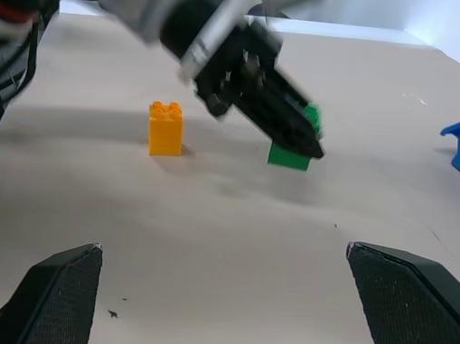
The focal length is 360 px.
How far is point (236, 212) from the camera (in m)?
0.286
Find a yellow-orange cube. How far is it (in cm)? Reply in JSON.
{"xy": [164, 129], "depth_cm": 31.6}
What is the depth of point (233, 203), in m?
0.294
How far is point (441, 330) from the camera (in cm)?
6.6
